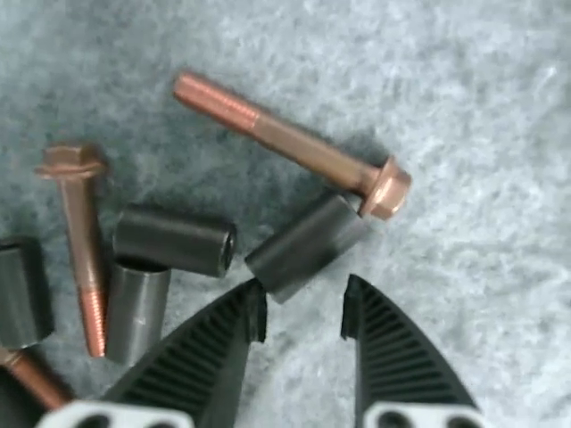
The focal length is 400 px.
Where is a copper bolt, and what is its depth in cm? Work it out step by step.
Position in the image: (285, 143)
Edge pixels: (198, 74), (402, 202)
Size in the image = sqrt((402 - 198)^2 + (202 - 74)^2) = 241 px
True size: about 7.2 cm
Depth = focal length * true size / size in the image = 400 * 7.2 / 241 = 12.0 cm
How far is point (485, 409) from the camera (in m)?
0.137
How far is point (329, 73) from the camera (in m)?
0.120
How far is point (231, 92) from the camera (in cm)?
12.3
